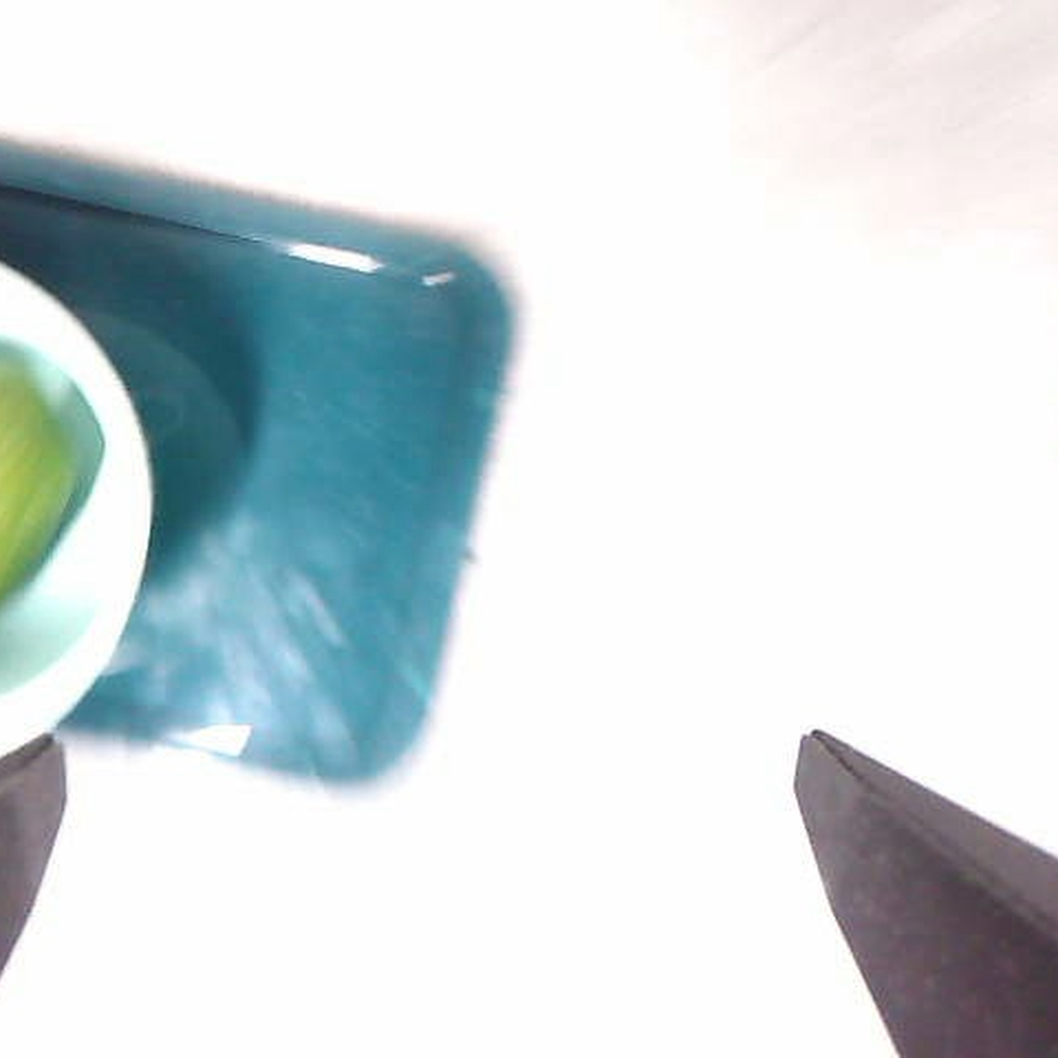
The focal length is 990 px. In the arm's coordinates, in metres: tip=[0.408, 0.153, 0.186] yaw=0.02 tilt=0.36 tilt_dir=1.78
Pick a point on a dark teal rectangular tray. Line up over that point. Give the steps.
Dark teal rectangular tray: at (307, 353)
Spot straight below the gripper: (468, 621)
Offset right in the image: about -0.045 m
Offset up in the image: about 0.074 m
Image right, in the arm's axes = (cos(yaw), sin(yaw)) = (cos(0.02), sin(0.02)) = (1.000, 0.020)
Image up, in the arm's axes = (-sin(yaw), cos(yaw)) = (-0.020, 1.000)
Move = offset right * image right + offset up * image up = -0.045 * (1.000, 0.020) + 0.074 * (-0.020, 1.000) = (-0.046, 0.073) m
Goal = tip + move = (0.408, 0.153) + (-0.046, 0.073) = (0.362, 0.226) m
Length of the move = sqrt((-0.046)^2 + 0.073^2) = 0.086 m
Lined up to begin with (within 0.02 m)? 0.086 >= 0.02, so no
